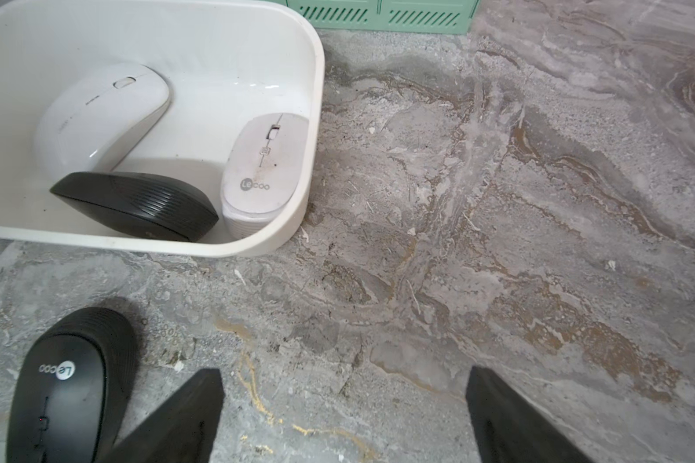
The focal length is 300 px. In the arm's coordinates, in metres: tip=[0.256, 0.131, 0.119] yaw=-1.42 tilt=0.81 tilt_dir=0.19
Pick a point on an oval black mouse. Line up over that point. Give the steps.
Oval black mouse: at (80, 362)
Going straight down, the gripper lands at: (354, 355)
Error right in the image ≈ -0.163 m
Error up in the image ≈ -0.003 m
Image right, in the arm's axes = (cos(yaw), sin(yaw)) = (cos(-1.42), sin(-1.42)) = (0.150, -0.989)
Image up, in the arm's axes = (-sin(yaw), cos(yaw)) = (0.989, 0.150)
Move = error right · image right + error up · image up = -0.163 · (0.150, -0.989) + (-0.003) · (0.989, 0.150) = (-0.027, 0.161) m
Goal = tip + move = (0.256, 0.131) + (-0.027, 0.161) = (0.229, 0.292) m
Distance to move = √((-0.027)² + 0.161²) = 0.163 m
Lined up before moving (within 0.02 m)? 0.163 ≥ 0.02, so no
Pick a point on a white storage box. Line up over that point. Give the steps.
White storage box: at (236, 52)
Going straight down, the gripper lands at: (354, 355)
Error right in the image ≈ -0.091 m
Error up in the image ≈ 0.204 m
Image right, in the arm's axes = (cos(yaw), sin(yaw)) = (cos(-1.42), sin(-1.42)) = (0.150, -0.989)
Image up, in the arm's axes = (-sin(yaw), cos(yaw)) = (0.989, 0.150)
Move = error right · image right + error up · image up = -0.091 · (0.150, -0.989) + 0.204 · (0.989, 0.150) = (0.188, 0.121) m
Goal = tip + move = (0.256, 0.131) + (0.188, 0.121) = (0.444, 0.252) m
Distance to move = √(0.188² + 0.121²) = 0.224 m
Lined up before moving (within 0.02 m)? 0.224 ≥ 0.02, so no
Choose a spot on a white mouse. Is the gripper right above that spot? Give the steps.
White mouse: at (98, 118)
Going straight down, the gripper lands at: (354, 355)
Error right in the image ≈ -0.193 m
Error up in the image ≈ 0.154 m
Image right, in the arm's axes = (cos(yaw), sin(yaw)) = (cos(-1.42), sin(-1.42)) = (0.150, -0.989)
Image up, in the arm's axes = (-sin(yaw), cos(yaw)) = (0.989, 0.150)
Move = error right · image right + error up · image up = -0.193 · (0.150, -0.989) + 0.154 · (0.989, 0.150) = (0.123, 0.214) m
Goal = tip + move = (0.256, 0.131) + (0.123, 0.214) = (0.379, 0.345) m
Distance to move = √(0.123² + 0.214²) = 0.247 m
Lined up (within 0.02 m)? 0.247 ≥ 0.02, so no
